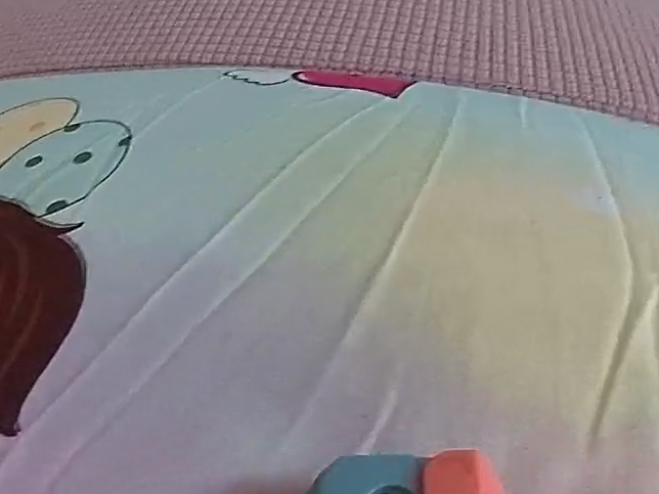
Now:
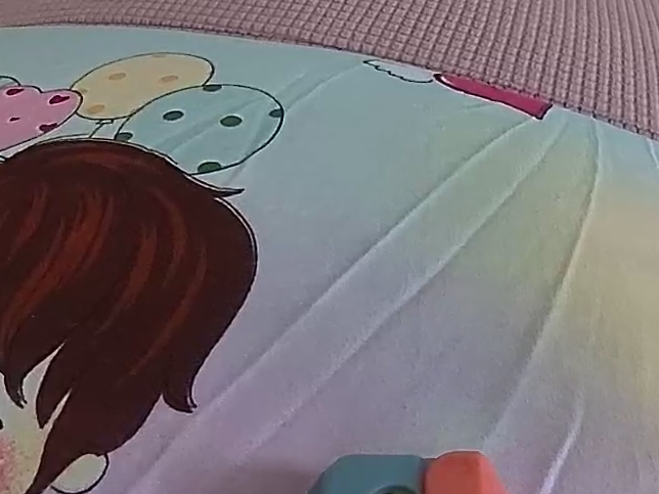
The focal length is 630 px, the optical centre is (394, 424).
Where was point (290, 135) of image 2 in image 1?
[134, 161]
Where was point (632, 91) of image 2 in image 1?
[516, 54]
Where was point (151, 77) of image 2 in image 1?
[23, 127]
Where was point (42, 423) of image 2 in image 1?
out of view
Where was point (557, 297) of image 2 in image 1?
[380, 276]
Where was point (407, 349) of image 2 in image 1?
[215, 353]
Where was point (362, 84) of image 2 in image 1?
[214, 97]
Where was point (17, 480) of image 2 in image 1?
out of view
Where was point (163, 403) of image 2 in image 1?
out of view
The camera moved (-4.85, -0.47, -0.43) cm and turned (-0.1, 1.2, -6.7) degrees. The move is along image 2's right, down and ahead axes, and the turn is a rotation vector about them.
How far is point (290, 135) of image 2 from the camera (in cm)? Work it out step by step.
In image 1: (134, 161)
Lens distortion: too large to triangulate
Depth by eye ≈ 19.6 cm
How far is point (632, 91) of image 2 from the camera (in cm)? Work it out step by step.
In image 1: (516, 54)
Lens distortion: too large to triangulate
Depth by eye ≈ 28.4 cm
